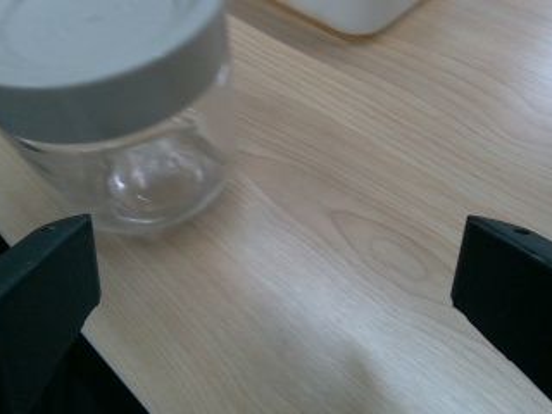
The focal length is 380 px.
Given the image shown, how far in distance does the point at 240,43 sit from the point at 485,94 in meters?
0.140

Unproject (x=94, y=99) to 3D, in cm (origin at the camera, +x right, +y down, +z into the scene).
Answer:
(-4.2, -2.5, 8.3)

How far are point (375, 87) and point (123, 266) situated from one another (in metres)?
0.159

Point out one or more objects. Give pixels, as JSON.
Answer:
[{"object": "clear glass jar", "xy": [126, 111]}]

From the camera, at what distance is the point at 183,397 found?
0.124m

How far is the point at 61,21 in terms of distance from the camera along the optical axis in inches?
4.04

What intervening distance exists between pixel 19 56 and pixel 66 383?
106mm

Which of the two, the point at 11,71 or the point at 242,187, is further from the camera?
the point at 242,187

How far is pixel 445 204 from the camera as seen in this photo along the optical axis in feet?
0.560

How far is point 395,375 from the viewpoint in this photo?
132mm

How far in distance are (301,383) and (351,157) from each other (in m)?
0.103

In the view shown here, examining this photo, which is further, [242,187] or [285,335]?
[242,187]

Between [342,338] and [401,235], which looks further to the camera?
[401,235]

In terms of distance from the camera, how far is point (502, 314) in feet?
0.265

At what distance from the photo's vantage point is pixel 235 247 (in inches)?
6.09

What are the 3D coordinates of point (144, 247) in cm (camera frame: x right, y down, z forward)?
(-5.5, 1.7, 15.2)

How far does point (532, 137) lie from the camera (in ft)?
0.637

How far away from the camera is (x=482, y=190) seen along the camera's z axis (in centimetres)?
17.6
